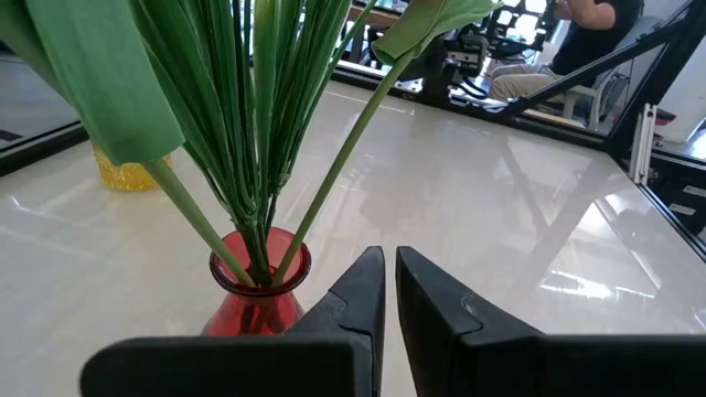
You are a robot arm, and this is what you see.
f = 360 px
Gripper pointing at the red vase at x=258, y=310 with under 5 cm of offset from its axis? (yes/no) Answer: No.
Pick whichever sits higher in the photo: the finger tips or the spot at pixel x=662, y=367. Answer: The finger tips are higher in the photo.
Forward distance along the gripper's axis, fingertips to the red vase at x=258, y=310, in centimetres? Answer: Still 3.1 cm.
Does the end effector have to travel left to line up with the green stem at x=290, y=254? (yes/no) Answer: Yes.
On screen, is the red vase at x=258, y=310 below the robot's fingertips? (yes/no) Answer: Yes.
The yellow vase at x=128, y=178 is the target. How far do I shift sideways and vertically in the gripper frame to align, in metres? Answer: You'd move 0.224 m left and 0.036 m down.
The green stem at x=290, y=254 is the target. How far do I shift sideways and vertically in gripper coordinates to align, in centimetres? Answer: It's 4.0 cm left and 2.0 cm down in the gripper's frame.
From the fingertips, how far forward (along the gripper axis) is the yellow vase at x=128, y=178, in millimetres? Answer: I'd say 221 mm.
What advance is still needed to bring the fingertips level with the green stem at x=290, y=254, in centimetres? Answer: Close to 4.4 cm.
